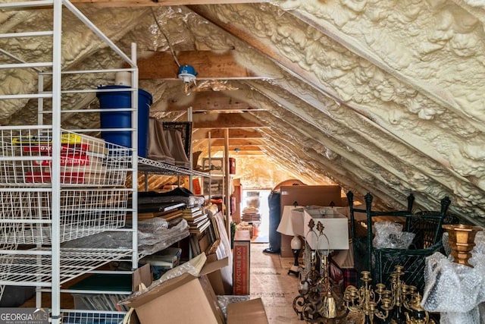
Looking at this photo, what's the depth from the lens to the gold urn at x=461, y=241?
Around 3.20 m.

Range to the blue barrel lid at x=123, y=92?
Estimated at 3.60 m.

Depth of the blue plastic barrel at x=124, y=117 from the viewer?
Depth: 3.60 m.

